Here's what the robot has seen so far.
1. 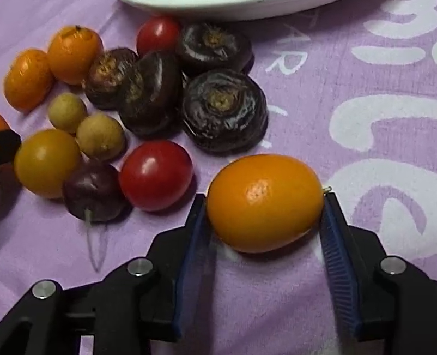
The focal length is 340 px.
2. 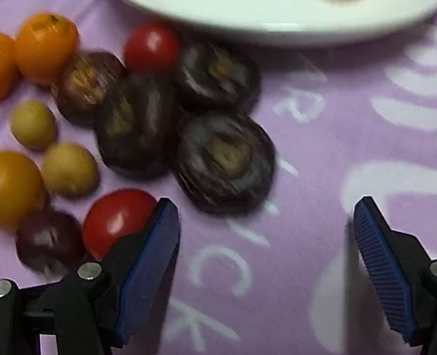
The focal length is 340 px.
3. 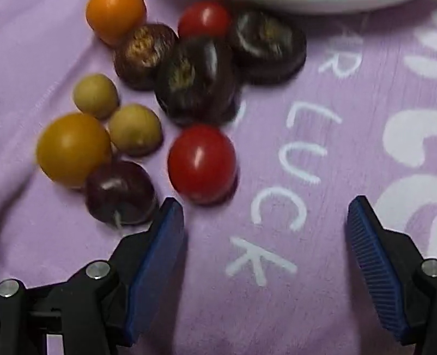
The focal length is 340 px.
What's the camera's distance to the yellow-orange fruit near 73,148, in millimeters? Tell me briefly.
About 137mm from the camera.

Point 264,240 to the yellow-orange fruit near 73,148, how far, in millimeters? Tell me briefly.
approx 89mm

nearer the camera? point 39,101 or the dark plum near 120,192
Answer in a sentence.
The dark plum near 120,192 is in front.

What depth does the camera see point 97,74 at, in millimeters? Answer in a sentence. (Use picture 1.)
I'd say 183mm.

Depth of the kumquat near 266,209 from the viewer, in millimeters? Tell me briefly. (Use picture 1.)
105mm, roughly.

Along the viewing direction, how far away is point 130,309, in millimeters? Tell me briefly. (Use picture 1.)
Around 70mm.

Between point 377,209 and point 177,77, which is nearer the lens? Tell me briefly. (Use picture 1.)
Point 377,209.

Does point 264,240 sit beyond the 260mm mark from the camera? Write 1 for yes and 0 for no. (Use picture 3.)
0

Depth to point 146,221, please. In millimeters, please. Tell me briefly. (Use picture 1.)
150mm from the camera.

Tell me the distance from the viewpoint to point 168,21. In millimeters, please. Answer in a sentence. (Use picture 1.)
That's 176mm.

